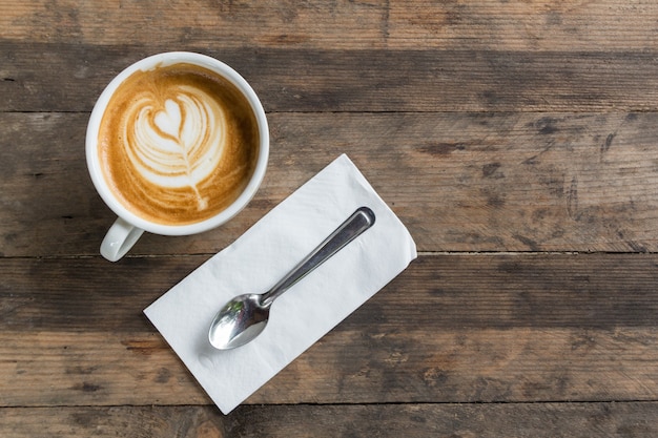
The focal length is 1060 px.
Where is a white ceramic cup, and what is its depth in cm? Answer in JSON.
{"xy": [136, 222], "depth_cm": 62.3}
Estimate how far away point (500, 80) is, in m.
0.703
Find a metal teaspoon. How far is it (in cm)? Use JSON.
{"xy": [259, 306], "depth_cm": 68.1}
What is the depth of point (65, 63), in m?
0.690
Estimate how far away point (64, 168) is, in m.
0.687
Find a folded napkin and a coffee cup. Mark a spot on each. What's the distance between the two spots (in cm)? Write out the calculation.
Folded napkin: pixel (268, 269), depth ≈ 68.8 cm
Coffee cup: pixel (176, 148), depth ≈ 63.4 cm
Gap across the image ≈ 9.2 cm
Depth gap = 68.8 - 63.4 = 5.4 cm
Straight-line distance = √(gap across the image² + depth gap²) = √(9.2² + 5.4²) = 10.7 cm
